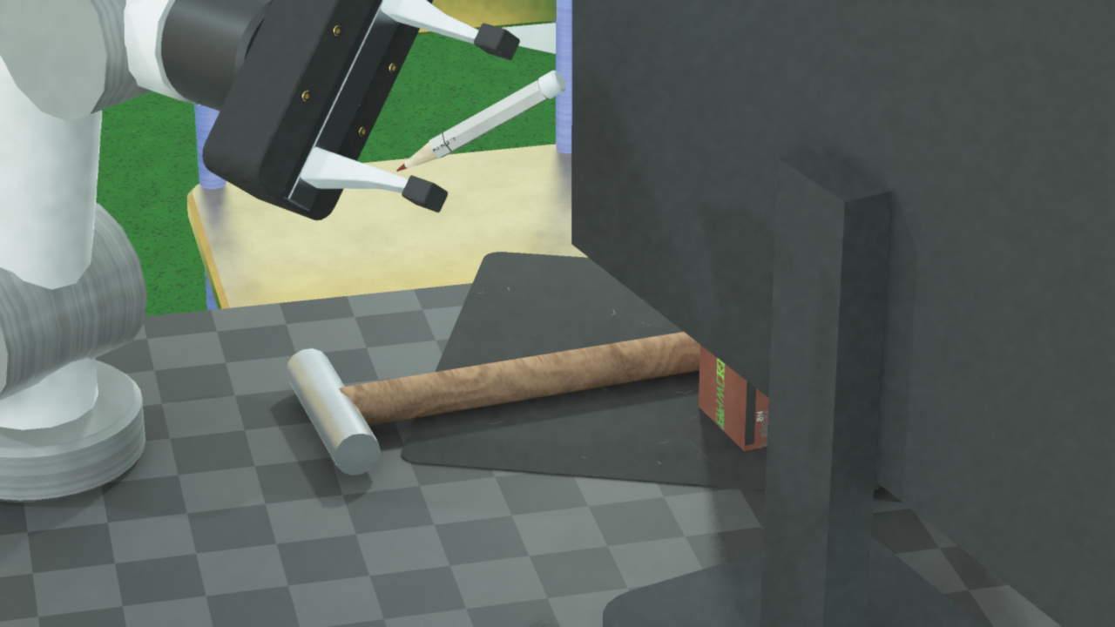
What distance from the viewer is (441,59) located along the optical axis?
4431mm

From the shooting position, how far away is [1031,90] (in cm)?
113.0

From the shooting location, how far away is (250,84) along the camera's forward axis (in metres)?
1.298

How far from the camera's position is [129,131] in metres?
4.167

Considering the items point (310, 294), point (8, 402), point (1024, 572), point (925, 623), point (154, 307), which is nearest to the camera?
point (1024, 572)

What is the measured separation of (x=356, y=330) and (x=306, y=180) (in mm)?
445

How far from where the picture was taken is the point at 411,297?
1.773m

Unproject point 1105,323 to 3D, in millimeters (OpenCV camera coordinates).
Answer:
(222, 4, 1119)

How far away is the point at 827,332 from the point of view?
49.74 inches

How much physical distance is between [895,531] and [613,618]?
7.37 inches

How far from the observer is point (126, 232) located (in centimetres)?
384.1

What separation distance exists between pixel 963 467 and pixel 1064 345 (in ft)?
0.354

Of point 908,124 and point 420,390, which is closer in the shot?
point 908,124

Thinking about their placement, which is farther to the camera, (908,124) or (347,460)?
(347,460)

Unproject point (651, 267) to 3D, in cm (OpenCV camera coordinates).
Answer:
(5.0, -2.4, 146.2)

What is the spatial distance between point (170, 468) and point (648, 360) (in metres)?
0.292

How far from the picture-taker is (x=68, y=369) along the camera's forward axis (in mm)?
1539
